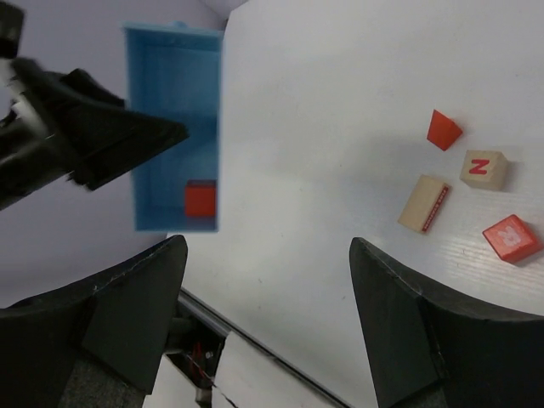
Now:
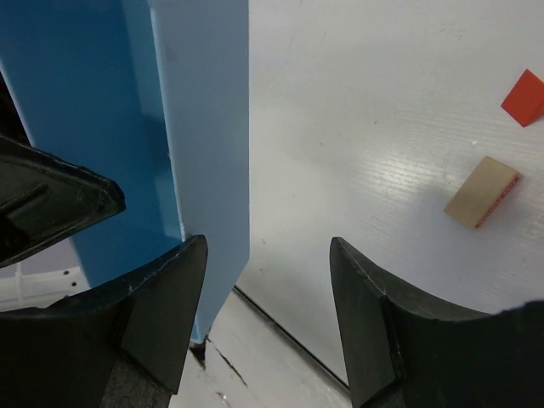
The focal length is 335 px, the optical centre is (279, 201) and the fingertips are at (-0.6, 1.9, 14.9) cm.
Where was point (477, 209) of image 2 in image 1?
[421, 216]
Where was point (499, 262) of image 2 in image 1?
[445, 256]
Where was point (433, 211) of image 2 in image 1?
[390, 223]
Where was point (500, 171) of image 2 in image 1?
[432, 184]
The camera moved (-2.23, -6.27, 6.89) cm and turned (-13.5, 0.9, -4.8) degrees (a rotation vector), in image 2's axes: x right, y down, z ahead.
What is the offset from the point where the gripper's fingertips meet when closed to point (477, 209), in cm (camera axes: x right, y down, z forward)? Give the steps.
Same point in image 1: (421, 216)
Lens distortion: small
With the camera's turn undone = (421, 216) rotated by (13.5, -0.9, 4.8) degrees = (418, 148)
Disparity in y = 148 - 209 = -61 px
Pixels from centre = 148 - 201 = -53 px
Depth = (focal length * move down - pixels from centre * move ahead) / disparity = (335 * (-6.27) - (-53) * 6.89) / (-61) = (-2100.45 - (-365.17)) / (-61) = -1735.28 / (-61) = 28.4 cm
Right of the camera ~ 16.9 cm
Down from the camera ~ 0.7 cm
Offset = (right, down, depth) - fingertips = (16.9, 0.7, 28.4) - (-0.6, 1.9, 14.9) = (17.5, -1.2, 13.5) cm
Would closing now pinch that exact spot? no
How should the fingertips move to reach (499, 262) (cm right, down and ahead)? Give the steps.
Same point in image 1: (445, 256)
Lens distortion: small
With the camera's turn undone = (445, 256) rotated by (13.5, -0.9, 4.8) degrees = (434, 190)
Disparity in y = 190 - 262 = -72 px
Pixels from centre = 190 - 201 = -11 px
Depth = (focal length * move down - pixels from centre * move ahead) / disparity = (335 * (-6.27) - (-11) * 6.89) / (-72) = (-2100.45 - (-75.79)) / (-72) = -2024.66 / (-72) = 28.1 cm
Right of the camera ~ 18.7 cm
Down from the camera ~ 5.2 cm
Offset = (right, down, depth) - fingertips = (18.7, 5.2, 28.1) - (-0.6, 1.9, 14.9) = (19.3, 3.3, 13.2) cm
Would closing now pinch that exact spot? no
